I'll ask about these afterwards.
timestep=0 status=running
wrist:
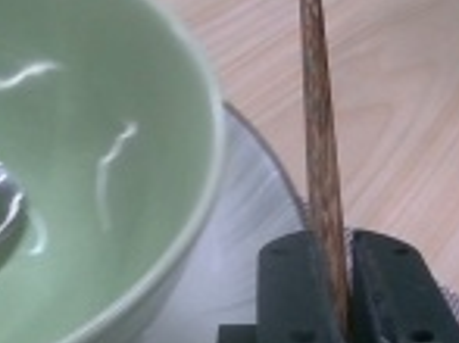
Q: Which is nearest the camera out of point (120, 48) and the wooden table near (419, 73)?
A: Depth-wise, of point (120, 48) and the wooden table near (419, 73), the nearer is point (120, 48).
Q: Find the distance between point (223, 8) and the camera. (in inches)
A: The scene depth at point (223, 8) is 11.5 in.
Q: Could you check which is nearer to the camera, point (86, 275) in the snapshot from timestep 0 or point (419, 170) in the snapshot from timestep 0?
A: Of point (86, 275) in the snapshot from timestep 0 and point (419, 170) in the snapshot from timestep 0, nearest the camera position is point (86, 275) in the snapshot from timestep 0.
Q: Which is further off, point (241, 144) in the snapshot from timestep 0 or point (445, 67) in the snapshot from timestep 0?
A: Comparing how far point (241, 144) in the snapshot from timestep 0 and point (445, 67) in the snapshot from timestep 0 are from the camera, the farther is point (445, 67) in the snapshot from timestep 0.
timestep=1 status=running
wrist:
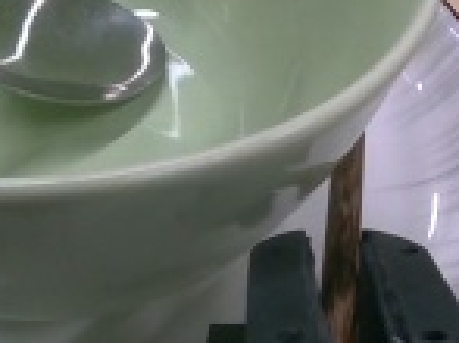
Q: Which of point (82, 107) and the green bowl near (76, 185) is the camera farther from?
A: From the camera's viewpoint, the farther of point (82, 107) and the green bowl near (76, 185) is point (82, 107).
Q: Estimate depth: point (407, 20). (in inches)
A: The image puts point (407, 20) at a depth of 4.0 in.
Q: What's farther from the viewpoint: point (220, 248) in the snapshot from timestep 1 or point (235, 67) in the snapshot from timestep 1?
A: Of point (220, 248) in the snapshot from timestep 1 and point (235, 67) in the snapshot from timestep 1, the one sitting further away is point (235, 67) in the snapshot from timestep 1.
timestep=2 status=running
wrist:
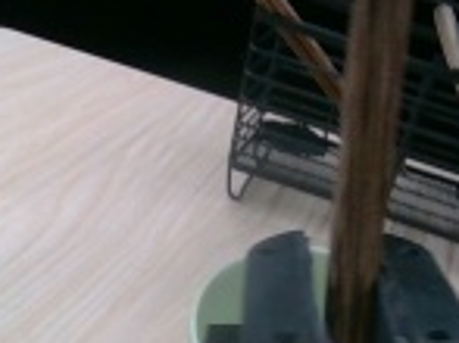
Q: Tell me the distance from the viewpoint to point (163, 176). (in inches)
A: Point (163, 176) appears at a camera distance of 18.8 in.
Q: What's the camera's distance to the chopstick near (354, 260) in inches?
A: Looking through the camera, the chopstick near (354, 260) is about 3.5 in away.
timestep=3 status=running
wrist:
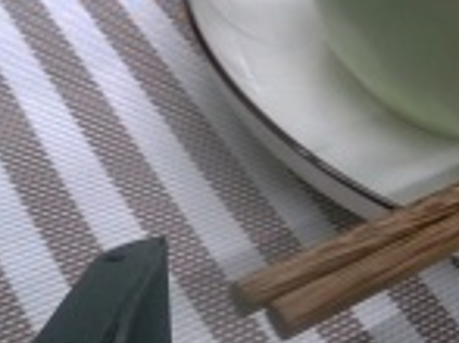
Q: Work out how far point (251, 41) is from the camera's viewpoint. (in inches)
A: The estimated depth of point (251, 41) from the camera is 8.7 in.
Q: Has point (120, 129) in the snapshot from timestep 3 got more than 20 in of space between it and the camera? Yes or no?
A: No
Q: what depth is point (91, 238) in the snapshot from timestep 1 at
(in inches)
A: The distance from the camera to point (91, 238) in the snapshot from timestep 1 is 3.0 in.
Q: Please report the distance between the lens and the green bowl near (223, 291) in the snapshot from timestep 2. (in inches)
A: From the lens, the green bowl near (223, 291) in the snapshot from timestep 2 is about 9.4 in away.
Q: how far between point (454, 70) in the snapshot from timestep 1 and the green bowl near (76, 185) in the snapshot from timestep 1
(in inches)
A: Between point (454, 70) in the snapshot from timestep 1 and the green bowl near (76, 185) in the snapshot from timestep 1, the distance is 4.6 in.
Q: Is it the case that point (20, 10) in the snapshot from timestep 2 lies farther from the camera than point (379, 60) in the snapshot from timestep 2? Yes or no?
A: Yes
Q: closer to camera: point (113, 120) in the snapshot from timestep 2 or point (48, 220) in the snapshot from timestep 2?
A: Checking point (113, 120) in the snapshot from timestep 2 against point (48, 220) in the snapshot from timestep 2, the one with less depth is point (48, 220) in the snapshot from timestep 2.
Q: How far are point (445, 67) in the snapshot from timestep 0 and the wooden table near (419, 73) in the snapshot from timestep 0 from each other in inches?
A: Point (445, 67) in the snapshot from timestep 0 and the wooden table near (419, 73) in the snapshot from timestep 0 sit about 0.6 in from each other.
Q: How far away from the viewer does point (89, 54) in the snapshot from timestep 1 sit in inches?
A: Point (89, 54) in the snapshot from timestep 1 lies at roughly 6.6 in from the camera.
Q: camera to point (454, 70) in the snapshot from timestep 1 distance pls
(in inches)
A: The camera is separated from point (454, 70) in the snapshot from timestep 1 by 6.2 in.
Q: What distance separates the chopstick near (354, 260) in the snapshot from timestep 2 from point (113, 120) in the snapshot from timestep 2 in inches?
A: A straight line from the chopstick near (354, 260) in the snapshot from timestep 2 to point (113, 120) in the snapshot from timestep 2 would be 18.5 in long.
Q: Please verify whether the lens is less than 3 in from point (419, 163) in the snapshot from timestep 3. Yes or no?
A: No
